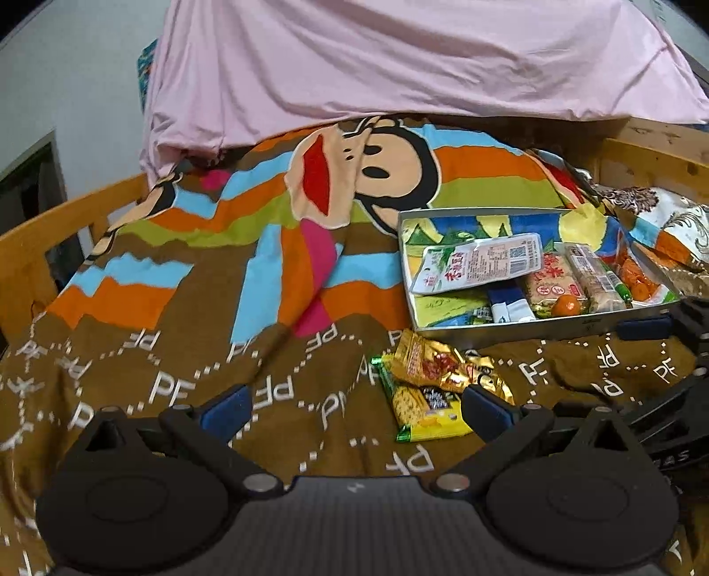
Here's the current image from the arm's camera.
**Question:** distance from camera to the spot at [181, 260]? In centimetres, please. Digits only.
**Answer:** 36.9

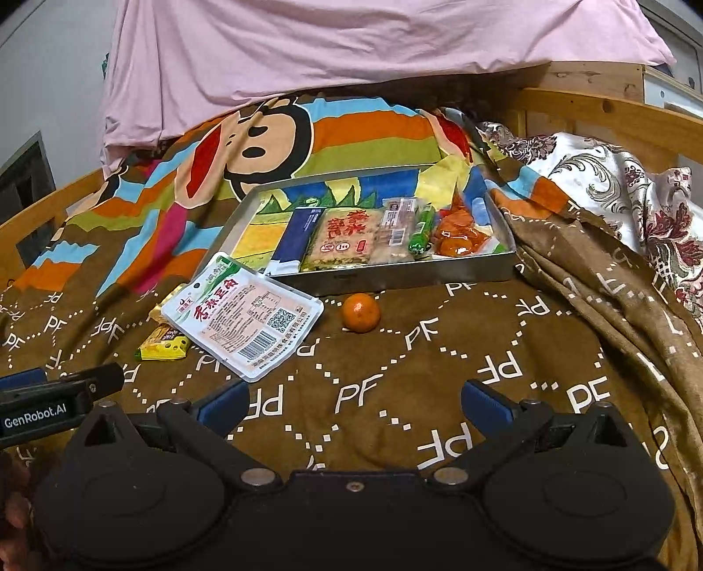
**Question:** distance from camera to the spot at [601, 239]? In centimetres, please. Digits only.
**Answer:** 24.5

